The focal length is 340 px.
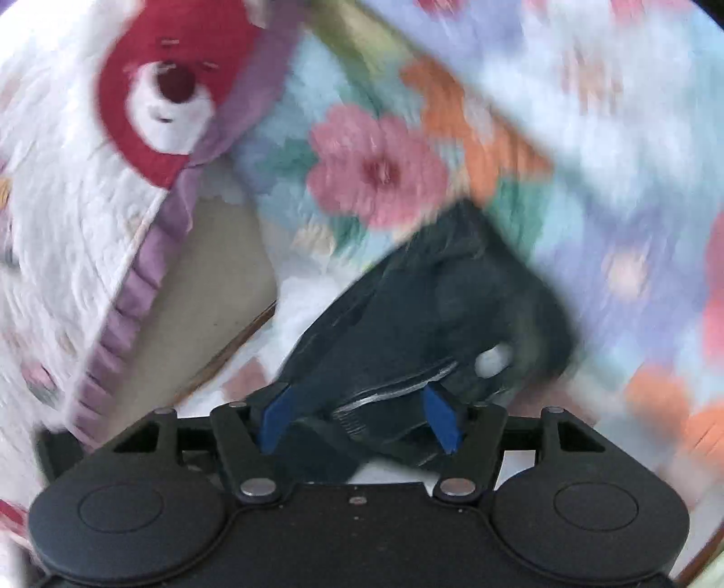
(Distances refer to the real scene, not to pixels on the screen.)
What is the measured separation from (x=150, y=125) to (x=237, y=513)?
0.992ft

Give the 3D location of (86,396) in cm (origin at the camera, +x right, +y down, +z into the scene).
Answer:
(-35.4, 10.6, 31.1)

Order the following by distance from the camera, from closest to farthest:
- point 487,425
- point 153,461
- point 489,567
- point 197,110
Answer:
point 489,567
point 153,461
point 487,425
point 197,110

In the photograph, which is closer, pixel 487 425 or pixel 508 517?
pixel 508 517

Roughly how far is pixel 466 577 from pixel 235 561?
0.033 m

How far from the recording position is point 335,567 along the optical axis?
38 millimetres

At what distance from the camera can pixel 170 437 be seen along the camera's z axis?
7.1 centimetres

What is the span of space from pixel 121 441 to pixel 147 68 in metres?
0.287

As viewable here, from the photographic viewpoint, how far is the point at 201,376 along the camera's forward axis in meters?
0.421

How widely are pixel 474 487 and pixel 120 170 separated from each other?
35.1 centimetres

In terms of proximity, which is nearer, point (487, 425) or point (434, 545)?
point (434, 545)

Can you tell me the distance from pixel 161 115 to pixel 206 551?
0.304 metres

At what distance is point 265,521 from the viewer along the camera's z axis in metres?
0.046

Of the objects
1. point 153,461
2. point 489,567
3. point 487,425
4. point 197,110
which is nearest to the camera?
point 489,567

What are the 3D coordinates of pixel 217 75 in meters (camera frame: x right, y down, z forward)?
(-0.126, -0.204, 0.216)

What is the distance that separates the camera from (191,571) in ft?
0.111

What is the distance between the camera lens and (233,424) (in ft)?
0.267

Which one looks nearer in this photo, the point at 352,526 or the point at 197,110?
the point at 352,526

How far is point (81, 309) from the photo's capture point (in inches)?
10.83

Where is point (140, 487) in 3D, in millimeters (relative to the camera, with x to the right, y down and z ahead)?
(-43, 33, 47)

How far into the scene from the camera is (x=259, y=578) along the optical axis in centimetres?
3.4

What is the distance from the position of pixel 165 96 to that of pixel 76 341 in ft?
0.932

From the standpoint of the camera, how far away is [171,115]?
214 mm
